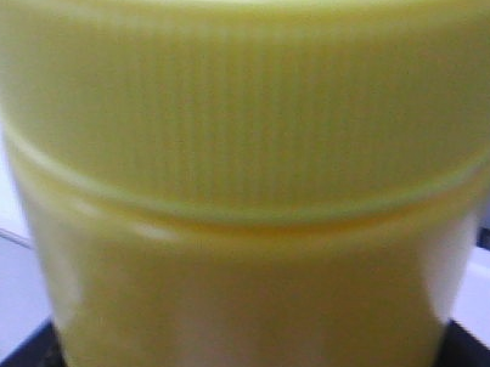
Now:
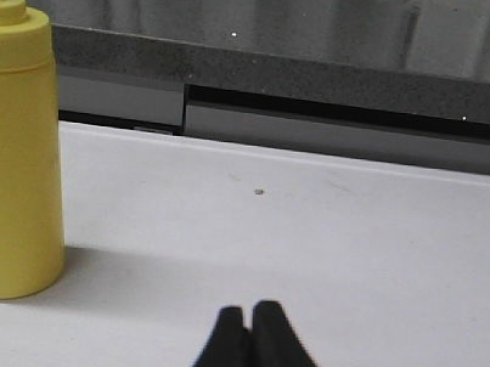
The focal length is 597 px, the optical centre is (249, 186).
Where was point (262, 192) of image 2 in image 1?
out of view
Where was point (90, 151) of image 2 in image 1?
hidden
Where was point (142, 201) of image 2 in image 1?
out of view
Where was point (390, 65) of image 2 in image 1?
out of view
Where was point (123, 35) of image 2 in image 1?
hidden
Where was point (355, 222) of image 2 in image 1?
out of view
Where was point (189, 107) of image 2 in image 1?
out of view
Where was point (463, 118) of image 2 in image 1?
out of view
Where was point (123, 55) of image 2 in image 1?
hidden
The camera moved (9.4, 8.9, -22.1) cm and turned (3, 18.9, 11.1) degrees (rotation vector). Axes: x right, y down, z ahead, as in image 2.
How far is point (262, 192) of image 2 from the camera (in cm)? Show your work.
Same point in image 1: out of view, so can't triangulate
Depth by eye ≈ 51.0 cm
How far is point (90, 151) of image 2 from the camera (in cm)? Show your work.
Same point in image 1: hidden, so can't triangulate
Depth by eye ≈ 54.2 cm
